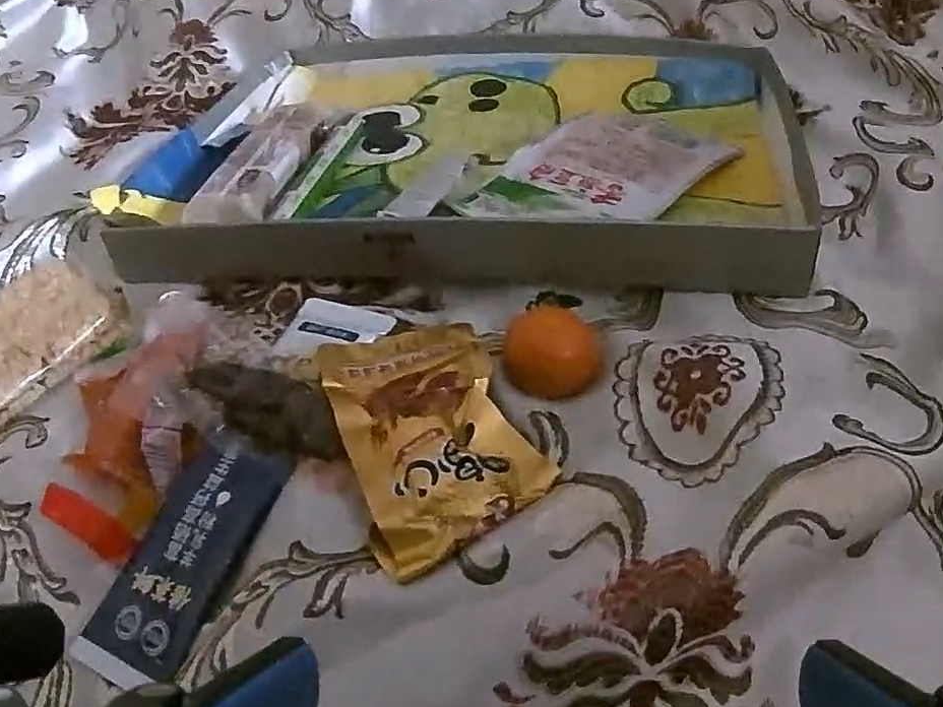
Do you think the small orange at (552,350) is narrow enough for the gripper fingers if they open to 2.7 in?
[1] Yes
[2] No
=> [1] Yes
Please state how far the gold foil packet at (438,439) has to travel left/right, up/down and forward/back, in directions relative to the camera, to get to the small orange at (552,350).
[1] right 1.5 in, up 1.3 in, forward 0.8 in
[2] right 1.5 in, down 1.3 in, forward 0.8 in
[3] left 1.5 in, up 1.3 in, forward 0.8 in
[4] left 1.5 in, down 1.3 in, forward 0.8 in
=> [1] right 1.5 in, up 1.3 in, forward 0.8 in
